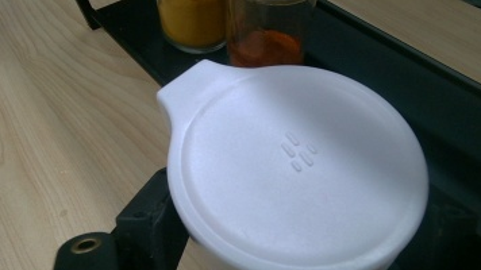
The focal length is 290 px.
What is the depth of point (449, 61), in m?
0.28
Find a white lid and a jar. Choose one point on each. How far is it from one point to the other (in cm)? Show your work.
White lid: pixel (299, 172), depth ≈ 5.3 cm
Jar: pixel (193, 18), depth ≈ 23.0 cm
Offset in the image plane ≈ 12.7 cm
Depth offset = 23.0 - 5.3 = 17.7 cm
Distance = sqrt(offset in the image plane^2 + depth offset^2) = sqrt(12.7^2 + 17.7^2) = 21.8 cm
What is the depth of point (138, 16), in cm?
29.3
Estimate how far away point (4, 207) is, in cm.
19.7
